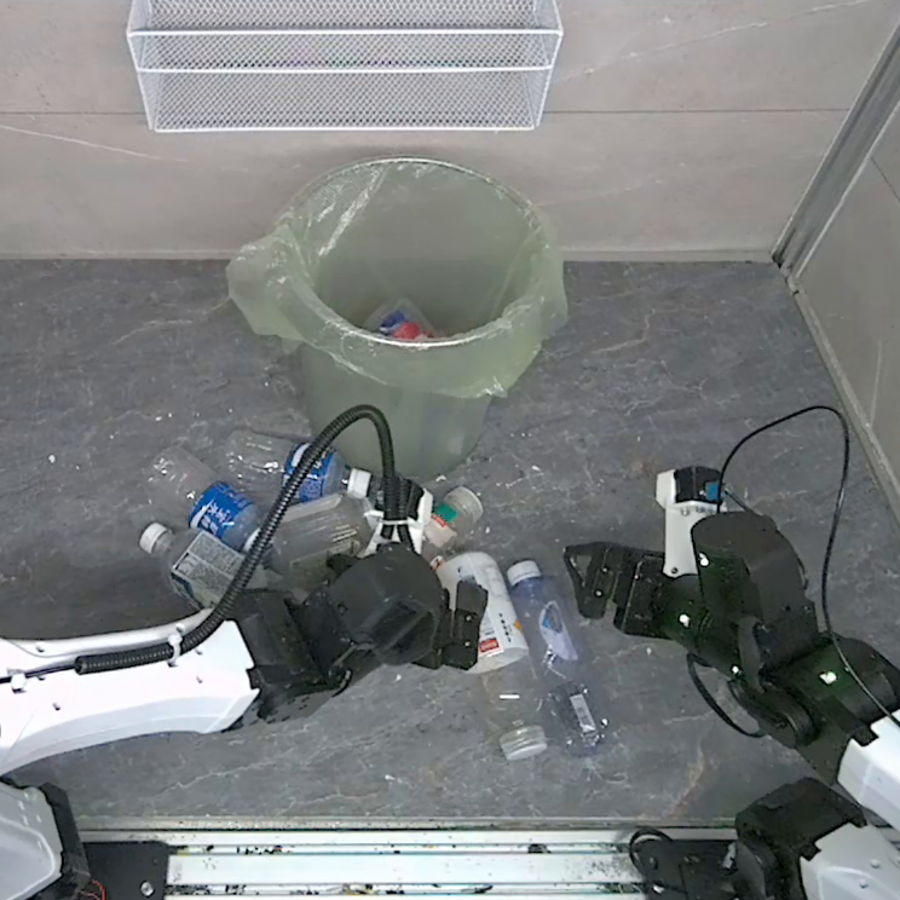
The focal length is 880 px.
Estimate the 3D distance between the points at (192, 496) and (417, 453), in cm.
24.5
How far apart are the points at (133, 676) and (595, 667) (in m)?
0.55
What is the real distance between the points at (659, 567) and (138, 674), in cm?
44.1
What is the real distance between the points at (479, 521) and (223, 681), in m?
0.47
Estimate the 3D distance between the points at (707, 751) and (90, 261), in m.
0.94
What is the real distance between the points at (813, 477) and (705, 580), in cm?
47.5
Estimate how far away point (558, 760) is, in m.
0.82
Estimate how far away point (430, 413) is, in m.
0.90
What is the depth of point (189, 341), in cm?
114.1
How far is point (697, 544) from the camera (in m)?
0.64
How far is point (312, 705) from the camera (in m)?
0.60
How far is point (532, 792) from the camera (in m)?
0.81
